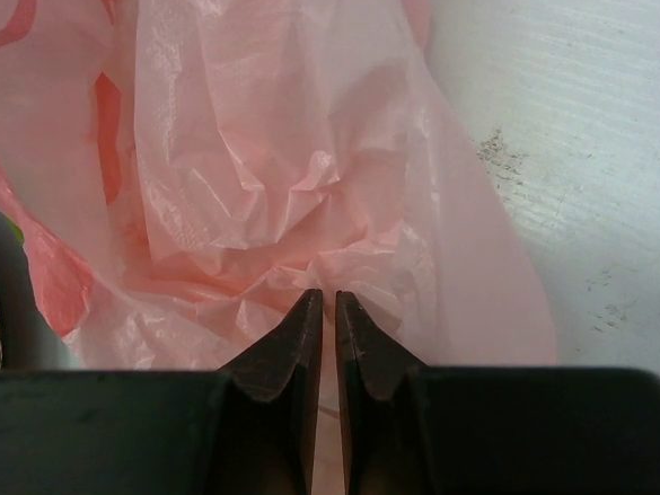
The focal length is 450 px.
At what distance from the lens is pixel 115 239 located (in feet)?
0.592

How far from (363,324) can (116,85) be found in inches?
6.49

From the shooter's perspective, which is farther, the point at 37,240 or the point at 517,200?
the point at 37,240

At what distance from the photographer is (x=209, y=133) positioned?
17.8 cm

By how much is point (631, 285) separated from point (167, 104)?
0.587ft

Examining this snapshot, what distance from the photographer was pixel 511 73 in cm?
14.3

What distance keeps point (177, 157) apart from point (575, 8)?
15.0cm

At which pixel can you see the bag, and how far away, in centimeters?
(265,171), 17.1 centimeters

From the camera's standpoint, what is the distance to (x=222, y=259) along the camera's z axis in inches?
6.69

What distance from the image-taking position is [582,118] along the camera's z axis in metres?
0.133

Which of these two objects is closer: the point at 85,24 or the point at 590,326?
the point at 590,326

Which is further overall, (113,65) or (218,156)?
(113,65)

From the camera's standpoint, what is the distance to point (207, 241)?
0.560ft

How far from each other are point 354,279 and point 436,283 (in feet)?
0.091

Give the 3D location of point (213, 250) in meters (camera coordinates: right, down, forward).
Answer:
(-0.044, 0.001, 0.170)

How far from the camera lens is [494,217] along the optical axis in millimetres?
147

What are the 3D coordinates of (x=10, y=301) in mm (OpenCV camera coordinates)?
(-162, 27, 222)

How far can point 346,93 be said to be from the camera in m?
0.163
